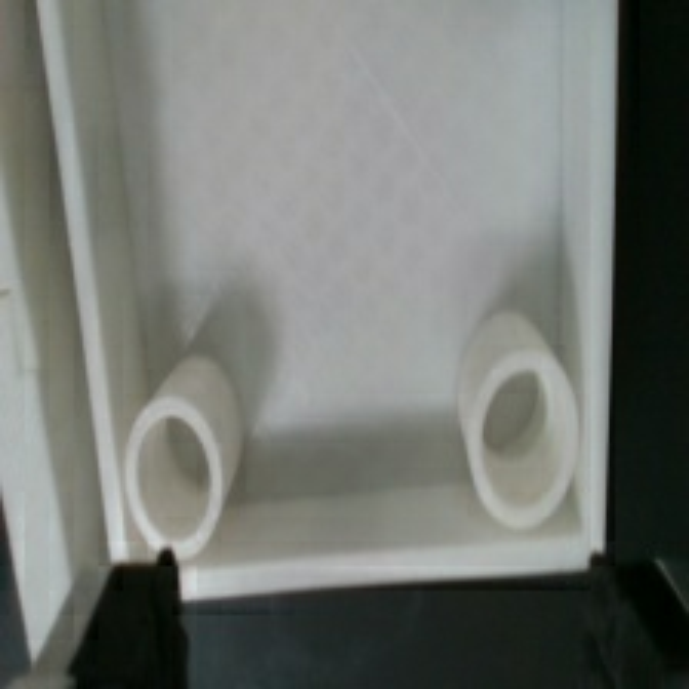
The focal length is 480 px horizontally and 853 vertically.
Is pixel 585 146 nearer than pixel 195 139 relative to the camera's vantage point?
Yes

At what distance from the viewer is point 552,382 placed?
159mm

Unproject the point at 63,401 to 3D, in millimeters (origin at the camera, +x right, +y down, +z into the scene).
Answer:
(-102, 12, 174)

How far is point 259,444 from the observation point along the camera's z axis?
18.9 centimetres

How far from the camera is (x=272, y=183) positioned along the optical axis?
0.172 m

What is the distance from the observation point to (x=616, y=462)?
182 millimetres

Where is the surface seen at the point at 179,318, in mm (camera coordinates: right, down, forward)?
(-64, -4, 182)

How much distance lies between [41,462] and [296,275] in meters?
0.095

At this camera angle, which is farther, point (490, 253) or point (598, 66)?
point (490, 253)

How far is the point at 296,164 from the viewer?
171 mm

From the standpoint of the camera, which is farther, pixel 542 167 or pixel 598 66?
pixel 542 167

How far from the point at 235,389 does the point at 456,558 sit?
0.088 m

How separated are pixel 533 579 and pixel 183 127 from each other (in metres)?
0.162

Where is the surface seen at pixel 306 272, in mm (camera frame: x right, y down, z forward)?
(-16, -14, 177)

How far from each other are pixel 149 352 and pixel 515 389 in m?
0.137

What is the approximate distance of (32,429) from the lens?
0.547 feet

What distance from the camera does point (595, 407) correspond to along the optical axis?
0.528 ft

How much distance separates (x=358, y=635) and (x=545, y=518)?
0.080m

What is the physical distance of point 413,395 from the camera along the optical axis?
18.2 cm

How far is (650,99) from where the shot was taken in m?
0.161

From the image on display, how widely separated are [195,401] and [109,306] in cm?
3.6
